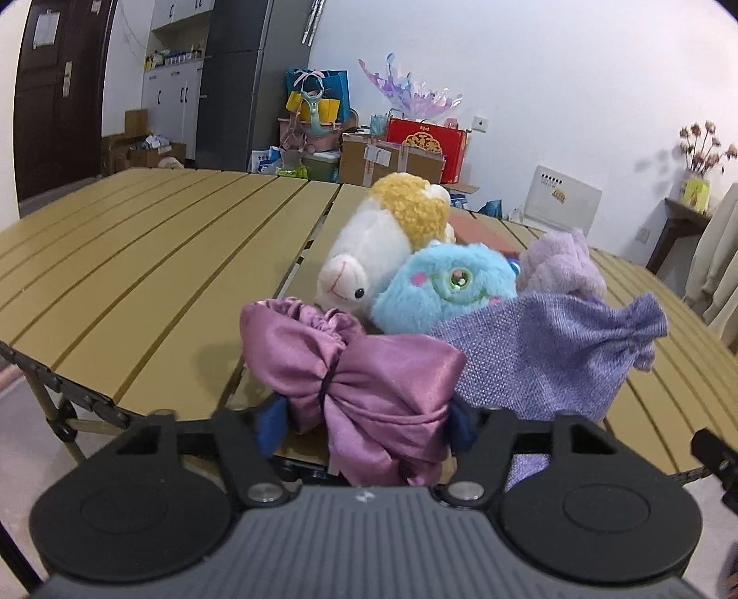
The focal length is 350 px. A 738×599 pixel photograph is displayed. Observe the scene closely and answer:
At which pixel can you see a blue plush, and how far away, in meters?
(447, 285), 0.183 meters

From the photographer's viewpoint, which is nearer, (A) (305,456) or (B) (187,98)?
(A) (305,456)

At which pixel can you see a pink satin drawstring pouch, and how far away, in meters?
(369, 382), 0.121 meters

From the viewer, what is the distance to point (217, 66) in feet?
5.462

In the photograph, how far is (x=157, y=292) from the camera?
9.02 inches

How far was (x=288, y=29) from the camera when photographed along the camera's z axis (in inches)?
63.65

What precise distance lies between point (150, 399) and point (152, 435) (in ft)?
0.293

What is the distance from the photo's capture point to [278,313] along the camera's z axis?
141mm

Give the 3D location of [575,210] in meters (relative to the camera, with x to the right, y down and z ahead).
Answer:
(1.240, -0.585, 1.726)

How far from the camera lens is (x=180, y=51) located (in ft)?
6.827

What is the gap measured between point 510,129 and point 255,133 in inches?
60.29

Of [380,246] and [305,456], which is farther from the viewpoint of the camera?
[380,246]

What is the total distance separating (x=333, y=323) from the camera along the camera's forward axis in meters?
0.149

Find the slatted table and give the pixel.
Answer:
[138, 258]

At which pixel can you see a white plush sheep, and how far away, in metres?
[378,244], 0.209 metres

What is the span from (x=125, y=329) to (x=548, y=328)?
0.254 m

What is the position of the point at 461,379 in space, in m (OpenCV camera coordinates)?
(0.047, 0.036, 0.168)

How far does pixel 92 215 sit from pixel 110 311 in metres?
0.268

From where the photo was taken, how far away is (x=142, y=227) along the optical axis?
0.326 m

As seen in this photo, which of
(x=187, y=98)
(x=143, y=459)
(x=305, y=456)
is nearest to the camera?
(x=143, y=459)

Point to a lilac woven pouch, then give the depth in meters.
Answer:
(544,350), 0.162 meters

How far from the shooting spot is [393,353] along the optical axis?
0.405 feet
